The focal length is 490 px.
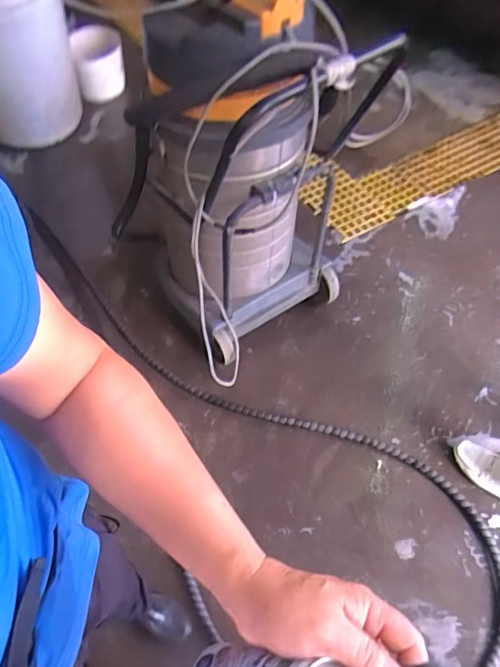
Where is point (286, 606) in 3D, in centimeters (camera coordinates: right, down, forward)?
(2.4, 17.6, 29.4)

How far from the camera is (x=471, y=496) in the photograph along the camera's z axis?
151.1 cm

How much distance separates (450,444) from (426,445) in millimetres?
78

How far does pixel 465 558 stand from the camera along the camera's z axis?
1394mm

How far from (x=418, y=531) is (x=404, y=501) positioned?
98mm

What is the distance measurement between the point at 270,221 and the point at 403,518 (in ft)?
3.224

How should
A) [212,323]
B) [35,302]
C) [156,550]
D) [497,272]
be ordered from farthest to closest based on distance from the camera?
[497,272]
[212,323]
[156,550]
[35,302]

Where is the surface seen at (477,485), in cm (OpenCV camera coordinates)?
(70.7, 48.4, 153.2)

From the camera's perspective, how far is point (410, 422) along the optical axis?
1683mm

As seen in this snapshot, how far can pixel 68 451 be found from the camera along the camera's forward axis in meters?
0.377

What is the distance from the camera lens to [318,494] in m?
1.491

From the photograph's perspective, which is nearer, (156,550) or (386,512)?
(156,550)

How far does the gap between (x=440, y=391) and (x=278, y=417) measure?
0.600 meters

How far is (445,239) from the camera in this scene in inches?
91.27

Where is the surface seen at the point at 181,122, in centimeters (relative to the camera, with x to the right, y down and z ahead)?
(-17.4, -50.6, 128.4)

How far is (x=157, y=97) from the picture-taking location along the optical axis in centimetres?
126.0

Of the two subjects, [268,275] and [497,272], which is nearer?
[268,275]

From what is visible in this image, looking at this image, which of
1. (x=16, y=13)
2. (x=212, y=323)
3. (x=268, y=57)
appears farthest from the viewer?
(x=16, y=13)

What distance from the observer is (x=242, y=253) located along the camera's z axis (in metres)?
1.576

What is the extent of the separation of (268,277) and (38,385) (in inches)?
57.72

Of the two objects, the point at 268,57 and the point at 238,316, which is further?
the point at 238,316

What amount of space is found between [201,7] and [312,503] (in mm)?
1297

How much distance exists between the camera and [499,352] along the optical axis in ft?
6.263
